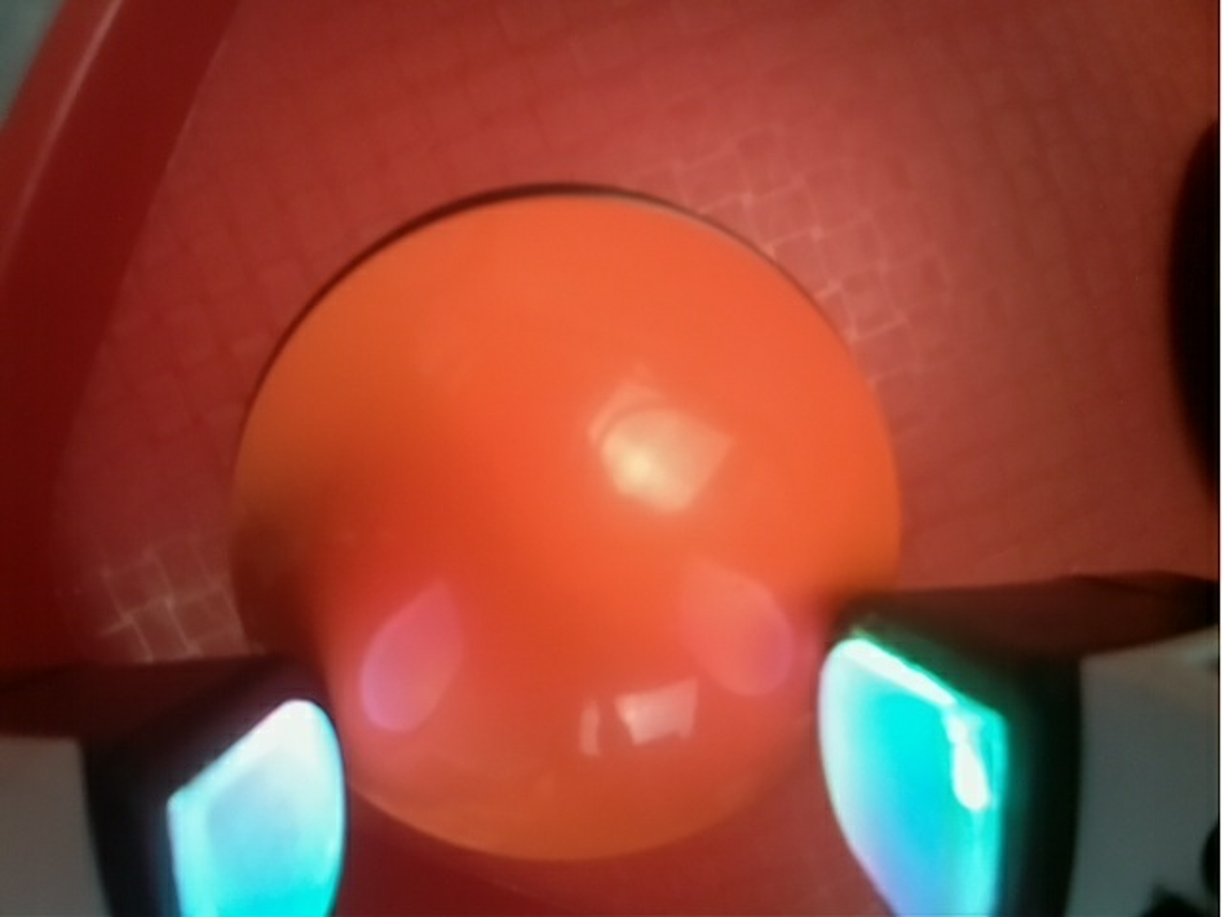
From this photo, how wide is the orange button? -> ~0.062 m
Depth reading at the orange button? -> ~0.060 m
